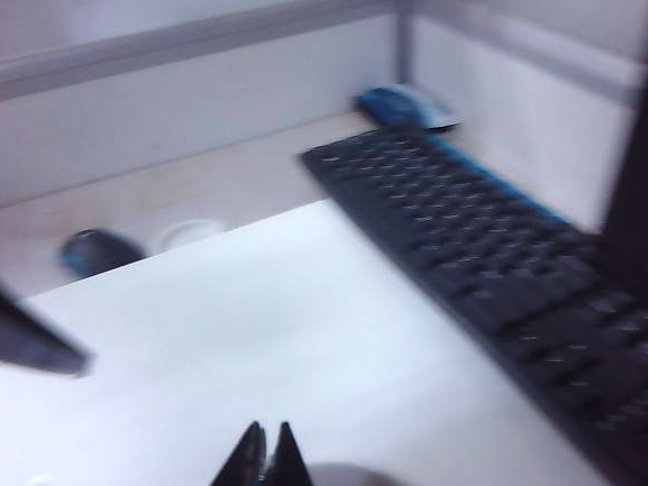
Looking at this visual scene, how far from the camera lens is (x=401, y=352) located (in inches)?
13.81

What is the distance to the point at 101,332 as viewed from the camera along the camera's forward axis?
38.7cm

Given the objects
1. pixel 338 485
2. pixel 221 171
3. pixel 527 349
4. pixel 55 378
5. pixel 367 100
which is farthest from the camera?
pixel 367 100

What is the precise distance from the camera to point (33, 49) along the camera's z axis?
0.537 meters

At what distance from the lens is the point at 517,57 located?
0.532 meters

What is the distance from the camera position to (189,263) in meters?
0.440

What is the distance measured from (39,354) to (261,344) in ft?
0.665

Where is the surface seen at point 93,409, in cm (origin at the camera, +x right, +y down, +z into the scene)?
(-15.1, 10.9, 33.7)

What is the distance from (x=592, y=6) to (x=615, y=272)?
0.284 meters

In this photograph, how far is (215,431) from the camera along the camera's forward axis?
1.043ft

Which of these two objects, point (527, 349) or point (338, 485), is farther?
point (527, 349)

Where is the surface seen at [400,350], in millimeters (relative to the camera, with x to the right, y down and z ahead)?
(52, 74, 353)

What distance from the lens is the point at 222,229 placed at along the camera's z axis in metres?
0.550

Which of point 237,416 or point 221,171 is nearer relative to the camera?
point 237,416

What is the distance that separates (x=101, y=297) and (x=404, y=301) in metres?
0.244

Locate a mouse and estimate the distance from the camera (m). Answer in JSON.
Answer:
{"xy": [92, 251], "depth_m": 0.496}

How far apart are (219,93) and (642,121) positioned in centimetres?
51.5

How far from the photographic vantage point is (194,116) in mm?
646
